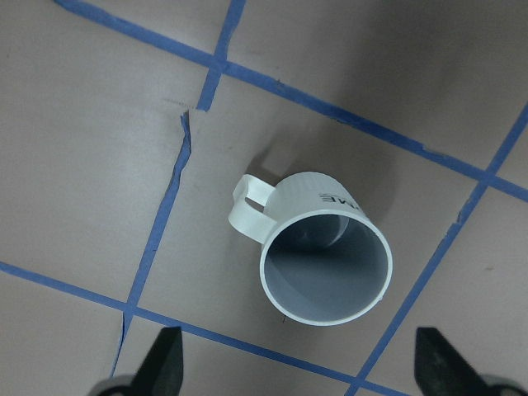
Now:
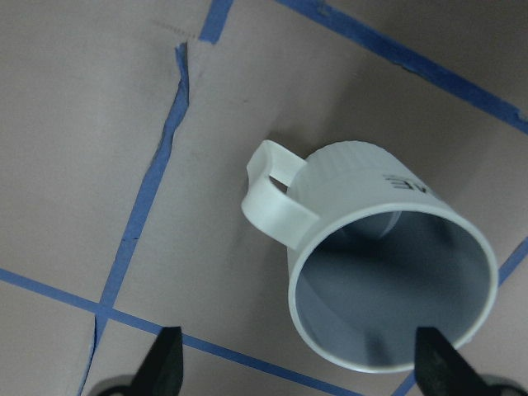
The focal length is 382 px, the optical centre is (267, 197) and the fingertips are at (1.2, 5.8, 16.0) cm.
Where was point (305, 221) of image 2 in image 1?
[268, 225]
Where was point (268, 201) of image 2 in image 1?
[244, 214]
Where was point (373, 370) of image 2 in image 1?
[320, 323]
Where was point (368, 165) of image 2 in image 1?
[312, 187]
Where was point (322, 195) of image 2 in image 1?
[282, 206]
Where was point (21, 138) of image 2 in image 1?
[72, 181]
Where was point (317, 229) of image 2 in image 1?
[274, 229]
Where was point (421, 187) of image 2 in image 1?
[342, 200]
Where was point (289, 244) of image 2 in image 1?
[259, 241]
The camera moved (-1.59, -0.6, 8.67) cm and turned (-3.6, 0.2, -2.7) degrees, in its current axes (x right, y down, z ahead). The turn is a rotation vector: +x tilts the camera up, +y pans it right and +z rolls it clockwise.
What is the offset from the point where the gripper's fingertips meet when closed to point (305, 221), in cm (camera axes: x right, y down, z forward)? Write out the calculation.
Match in image 1: (268, 225)
Lens distortion: small
With the camera's turn undone = (268, 225) rotated by (3.6, -0.2, 2.7) degrees = (266, 201)
Shift in x = 266 - 305 = -39 px
Pixels from centre = 266 - 267 = -1 px
Depth = (focal length · move right - pixels from centre · move ahead) / shift = (382 · (-1.59) - (-1) · 8.67) / (-39) = (-607.38 - (-8.67)) / (-39) = -598.71 / (-39) = 15.4 cm
Right of the camera = (x - centre x) · depth / focal length = (305 - 267) · 15.4 / 382 = 1.5 cm
Down from the camera = (y - centre y) · depth / focal length = (221 - 197) · 15.4 / 382 = 1.0 cm
Offset = (right, down, depth) - fingertips = (1.5, 1.0, 15.4) - (1.2, 5.8, 16.0) = (0.3, -4.8, -0.6) cm
Between the fingers? no
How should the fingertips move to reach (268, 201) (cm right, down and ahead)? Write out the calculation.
Match in image 1: (244, 214)
Lens distortion: small
With the camera's turn undone = (244, 214) rotated by (3.6, -0.2, 2.7) degrees = (242, 189)
Shift in x = 242 - 268 = -26 px
Pixels from centre = 242 - 267 = -25 px
Depth = (focal length · move right - pixels from centre · move ahead) / shift = (382 · (-1.59) - (-25) · 8.67) / (-26) = (-607.38 - (-216.75)) / (-26) = -390.63 / (-26) = 15.0 cm
Right of the camera = (x - centre x) · depth / focal length = (268 - 267) · 15.0 / 382 = 0.0 cm
Down from the camera = (y - centre y) · depth / focal length = (201 - 197) · 15.0 / 382 = 0.2 cm
Offset = (right, down, depth) - fingertips = (0.0, 0.2, 15.0) - (1.2, 5.8, 16.0) = (-1.2, -5.6, -1.0) cm
Between the fingers? no
